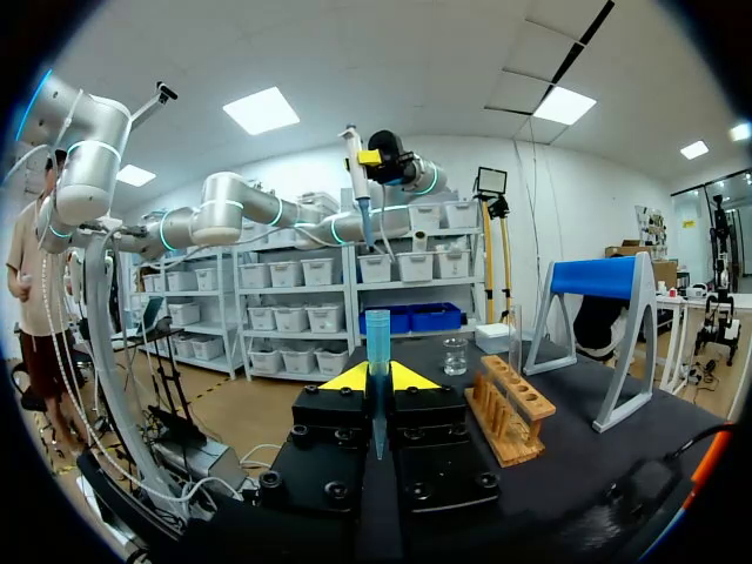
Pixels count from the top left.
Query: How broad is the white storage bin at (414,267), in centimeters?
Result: 26.6 cm
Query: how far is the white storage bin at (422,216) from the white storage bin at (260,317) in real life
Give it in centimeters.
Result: 180.7 cm
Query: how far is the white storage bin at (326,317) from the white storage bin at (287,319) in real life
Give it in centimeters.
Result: 38.5 cm
